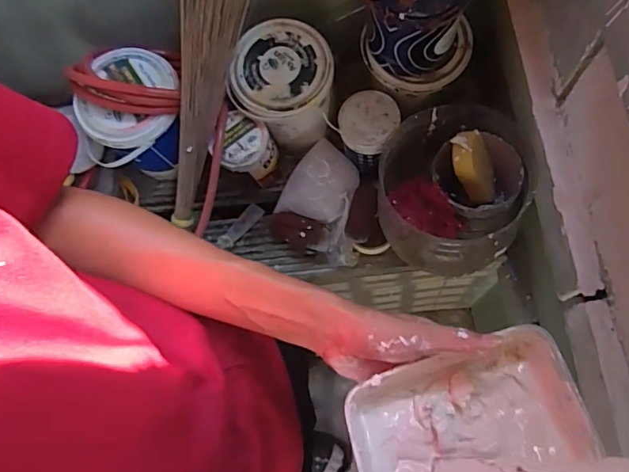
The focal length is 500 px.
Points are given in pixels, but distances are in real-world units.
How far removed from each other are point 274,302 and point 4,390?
0.650 feet

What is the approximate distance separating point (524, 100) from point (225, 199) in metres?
0.59

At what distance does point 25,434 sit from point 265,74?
722mm

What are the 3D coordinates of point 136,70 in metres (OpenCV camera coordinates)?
(-0.303, -0.284, 0.873)

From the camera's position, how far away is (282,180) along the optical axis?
101.9 cm

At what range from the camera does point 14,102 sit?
0.32 metres

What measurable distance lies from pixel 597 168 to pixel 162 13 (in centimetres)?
75.5

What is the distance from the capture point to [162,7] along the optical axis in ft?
2.87

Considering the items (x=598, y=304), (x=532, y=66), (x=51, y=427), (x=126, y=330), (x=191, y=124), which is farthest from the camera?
(x=191, y=124)

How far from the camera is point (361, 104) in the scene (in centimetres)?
85.7

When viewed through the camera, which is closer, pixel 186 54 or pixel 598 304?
pixel 598 304

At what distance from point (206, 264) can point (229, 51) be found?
0.50 metres

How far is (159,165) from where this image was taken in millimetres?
958

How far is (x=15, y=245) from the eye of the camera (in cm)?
25.3

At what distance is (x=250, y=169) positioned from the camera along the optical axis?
2.887ft

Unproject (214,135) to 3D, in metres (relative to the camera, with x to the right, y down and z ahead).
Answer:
(-0.173, -0.175, 0.878)

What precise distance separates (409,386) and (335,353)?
0.07 m

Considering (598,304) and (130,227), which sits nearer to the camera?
(130,227)

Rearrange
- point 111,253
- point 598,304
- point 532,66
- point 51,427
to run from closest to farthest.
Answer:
point 51,427
point 111,253
point 598,304
point 532,66

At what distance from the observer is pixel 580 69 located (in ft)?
2.06

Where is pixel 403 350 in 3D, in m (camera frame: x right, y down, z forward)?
(0.066, 0.083, 0.359)

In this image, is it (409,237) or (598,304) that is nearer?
(598,304)

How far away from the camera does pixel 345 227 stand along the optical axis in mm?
903
